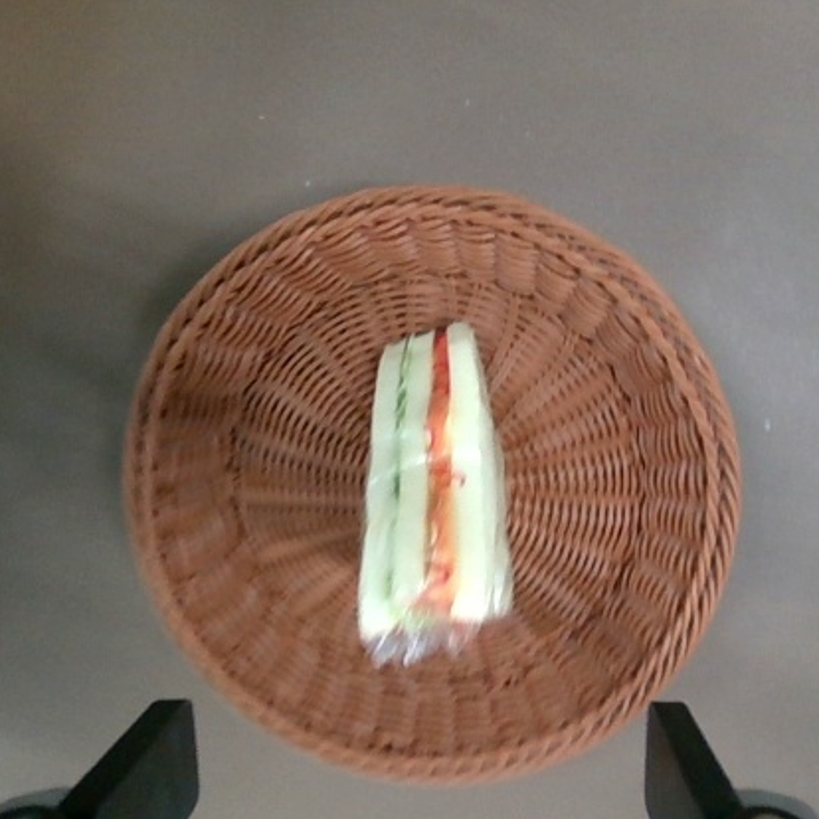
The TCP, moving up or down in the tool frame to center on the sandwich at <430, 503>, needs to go 0.012 m up.
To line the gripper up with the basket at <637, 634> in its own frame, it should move 0.091 m to the right and 0.068 m down.
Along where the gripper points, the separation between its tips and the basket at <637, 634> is 0.215 m.
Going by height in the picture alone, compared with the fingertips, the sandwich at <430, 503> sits higher.
